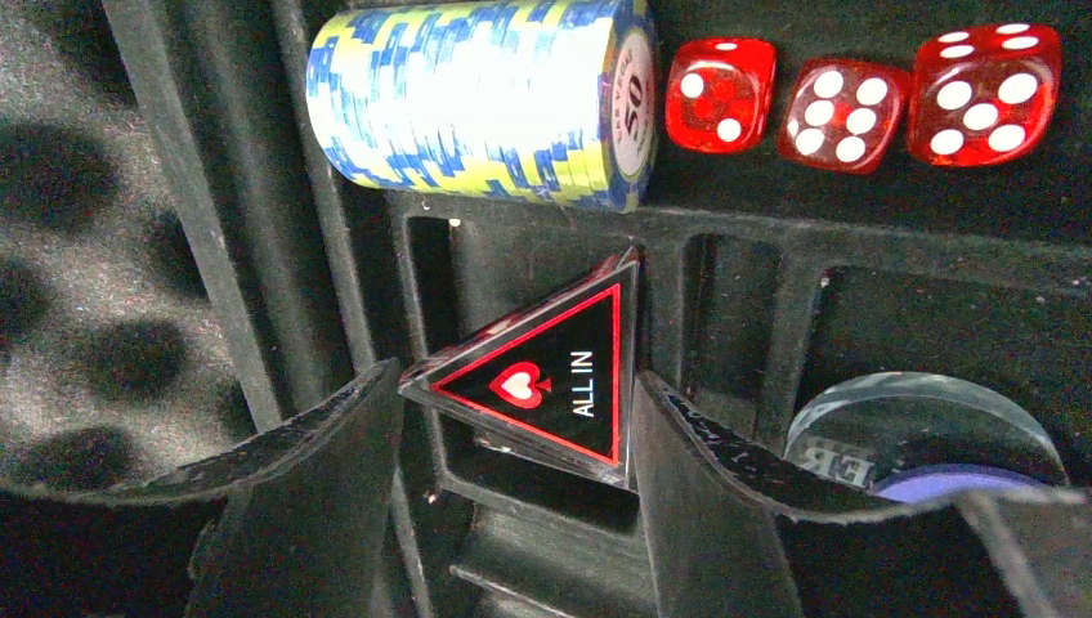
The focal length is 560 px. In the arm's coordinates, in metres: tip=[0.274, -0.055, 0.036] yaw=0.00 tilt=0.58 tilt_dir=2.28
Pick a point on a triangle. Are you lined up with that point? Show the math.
Triangle: pixel (532, 380)
Where the gripper would land: (521, 377)
Offset right in the image ≈ 0.006 m
Offset up in the image ≈ 0.003 m
Image right, in the arm's axes = (cos(yaw), sin(yaw)) = (cos(0.00), sin(0.00)) = (1.000, 0.000)
Image up, in the arm's axes = (-sin(yaw), cos(yaw)) = (0.000, 1.000)
Move = offset right * image right + offset up * image up = 0.006 * (1.000, 0.000) + 0.003 * (0.000, 1.000) = (0.006, 0.003) m
New position = tip + move = (0.274, -0.055) + (0.006, 0.003) = (0.280, -0.052) m
Length of the move = sqrt(0.006^2 + 0.003^2) = 0.007 m
Lined up (within 0.02 m)? 0.007 < 0.02, so yes
